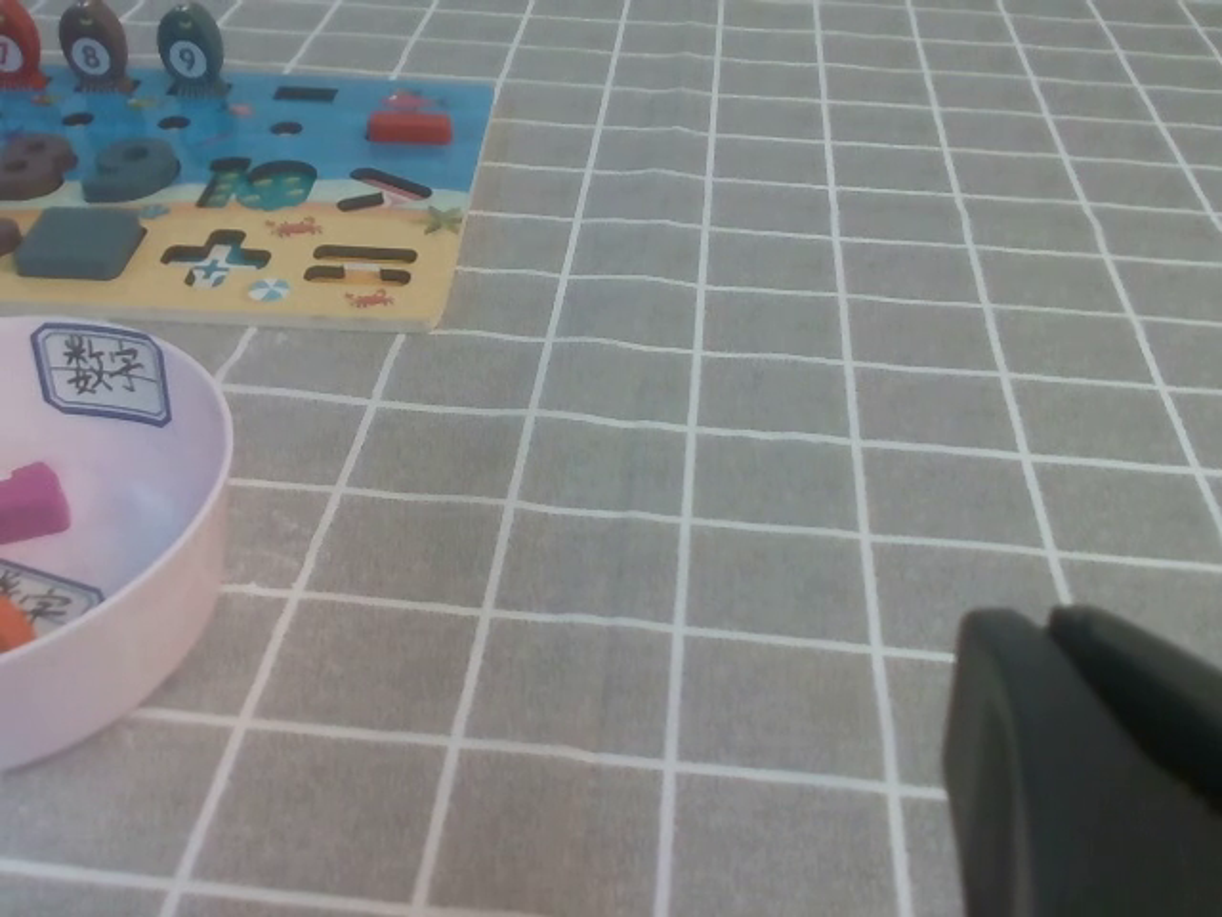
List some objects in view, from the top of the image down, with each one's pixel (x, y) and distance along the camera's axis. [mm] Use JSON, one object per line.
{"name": "orange block", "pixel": [382, 127], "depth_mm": 471}
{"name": "dark gray puzzle piece", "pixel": [128, 170], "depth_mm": 436}
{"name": "wooden puzzle board", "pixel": [279, 209], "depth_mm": 428}
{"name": "dark gray puzzle piece", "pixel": [63, 243], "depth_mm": 398}

